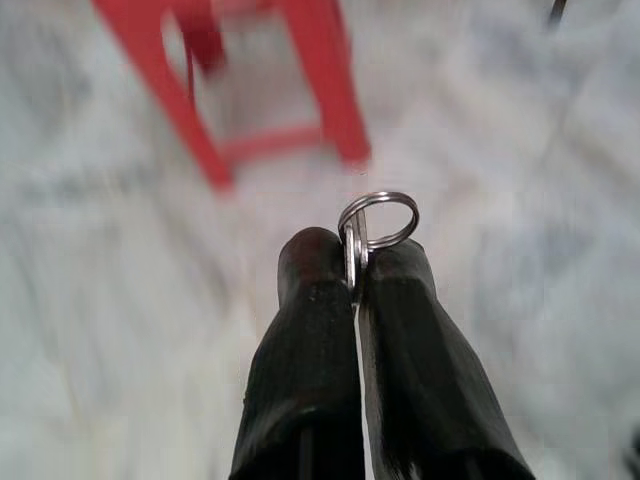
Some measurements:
The camera is separated from pixel (568,221) by 0.746 metres.
The camera is separated from pixel (25,224) by 0.925 metres.
The distance between the lens and pixel (130,134) is 0.948 metres.
Measured in 3D, the distance from pixel (248,239) to pixel (568,221) is 0.609 metres.
The distance from the camera to pixel (202,180) is 0.879 metres.
The scene depth at pixel (208,200) is 0.863 metres.
The z-distance from the camera to pixel (248,239) is 0.824 metres.
